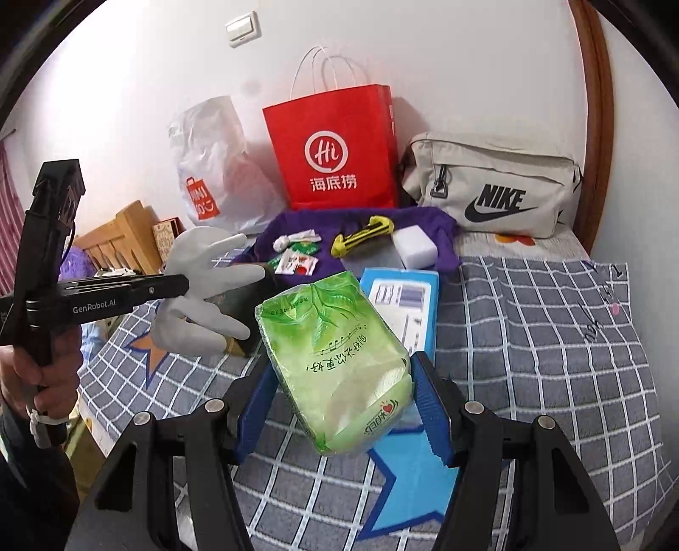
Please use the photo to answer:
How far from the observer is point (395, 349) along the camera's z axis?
0.107 meters

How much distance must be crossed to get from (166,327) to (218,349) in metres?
0.049

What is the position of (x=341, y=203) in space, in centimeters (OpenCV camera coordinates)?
(-0.7, -17.1, 50.6)

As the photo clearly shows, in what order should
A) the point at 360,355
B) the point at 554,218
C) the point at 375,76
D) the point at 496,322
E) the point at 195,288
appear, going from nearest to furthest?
the point at 360,355, the point at 195,288, the point at 496,322, the point at 554,218, the point at 375,76

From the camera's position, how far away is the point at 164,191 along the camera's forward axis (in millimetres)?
733

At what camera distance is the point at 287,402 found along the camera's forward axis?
0.832ft

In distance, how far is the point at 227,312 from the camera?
0.284 meters

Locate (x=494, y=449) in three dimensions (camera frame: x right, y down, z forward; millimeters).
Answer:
(40, 44, 52)

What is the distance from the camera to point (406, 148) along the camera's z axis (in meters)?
0.452

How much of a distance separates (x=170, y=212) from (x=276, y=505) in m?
0.981

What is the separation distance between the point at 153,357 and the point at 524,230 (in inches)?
26.77

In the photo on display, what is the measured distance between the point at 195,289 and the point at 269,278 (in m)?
0.150

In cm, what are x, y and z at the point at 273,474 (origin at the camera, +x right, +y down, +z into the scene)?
(-6.7, 17.5, 19.3)

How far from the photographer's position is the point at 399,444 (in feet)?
0.657

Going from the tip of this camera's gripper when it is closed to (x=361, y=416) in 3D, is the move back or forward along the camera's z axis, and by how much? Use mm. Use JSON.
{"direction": "back", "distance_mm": 40}

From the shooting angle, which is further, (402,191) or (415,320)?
(402,191)

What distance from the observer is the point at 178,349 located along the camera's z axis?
0.581 feet

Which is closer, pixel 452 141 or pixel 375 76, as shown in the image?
pixel 452 141

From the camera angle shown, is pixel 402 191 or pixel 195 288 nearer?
pixel 195 288

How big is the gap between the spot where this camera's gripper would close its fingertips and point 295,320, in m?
0.036

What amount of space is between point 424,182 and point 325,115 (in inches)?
8.72

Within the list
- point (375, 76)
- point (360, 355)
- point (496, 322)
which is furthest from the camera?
point (375, 76)

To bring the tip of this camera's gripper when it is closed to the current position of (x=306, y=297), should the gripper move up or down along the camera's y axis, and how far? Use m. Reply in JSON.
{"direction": "up", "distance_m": 0.032}

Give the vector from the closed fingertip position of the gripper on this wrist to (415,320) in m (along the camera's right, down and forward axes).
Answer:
(0.065, -0.006, 0.108)

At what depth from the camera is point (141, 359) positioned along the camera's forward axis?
32.5 centimetres

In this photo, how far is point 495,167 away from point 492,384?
0.357 m

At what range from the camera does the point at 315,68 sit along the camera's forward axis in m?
0.418
